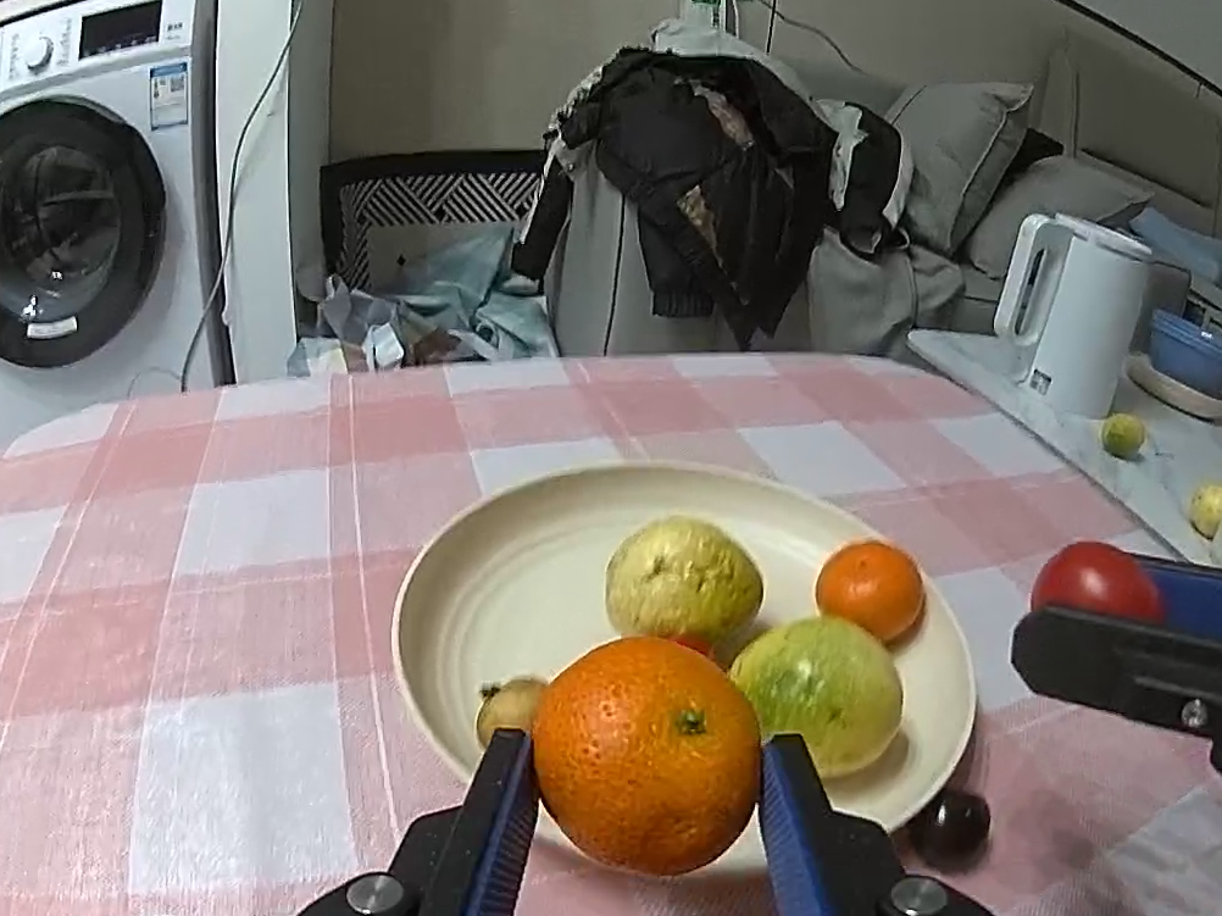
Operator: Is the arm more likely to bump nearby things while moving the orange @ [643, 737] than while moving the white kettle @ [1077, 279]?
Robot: no
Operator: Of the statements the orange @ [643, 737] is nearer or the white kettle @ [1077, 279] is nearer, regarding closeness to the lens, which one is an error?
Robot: the white kettle is nearer
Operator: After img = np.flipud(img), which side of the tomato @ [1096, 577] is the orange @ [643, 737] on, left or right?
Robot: left
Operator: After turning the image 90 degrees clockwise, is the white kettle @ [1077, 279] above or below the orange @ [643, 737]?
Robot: below
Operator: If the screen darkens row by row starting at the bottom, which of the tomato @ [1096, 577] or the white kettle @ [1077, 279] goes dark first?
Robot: the tomato
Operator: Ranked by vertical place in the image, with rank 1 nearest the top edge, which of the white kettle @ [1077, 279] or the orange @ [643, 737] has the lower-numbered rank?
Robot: the white kettle
